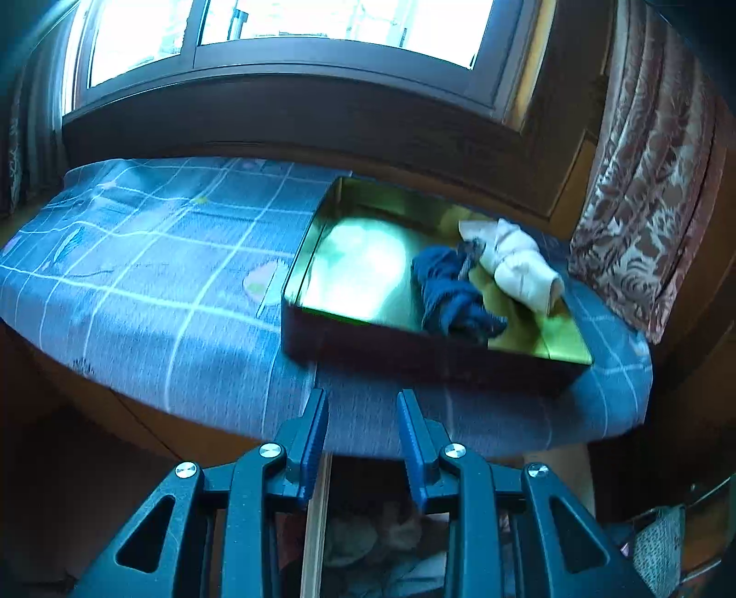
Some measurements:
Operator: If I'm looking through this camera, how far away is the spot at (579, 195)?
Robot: 41.6 centimeters
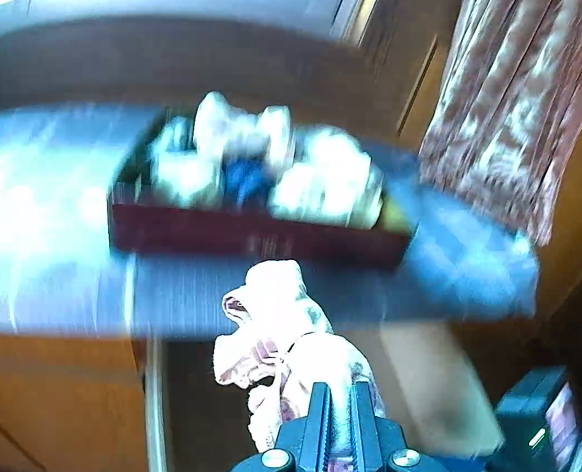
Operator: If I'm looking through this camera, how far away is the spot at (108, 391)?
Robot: 32.8 centimeters
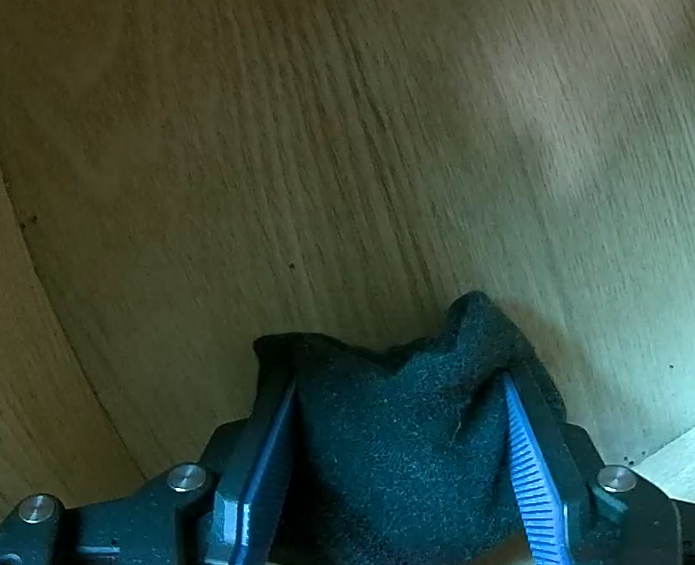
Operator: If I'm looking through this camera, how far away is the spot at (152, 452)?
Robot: 13.4 centimeters
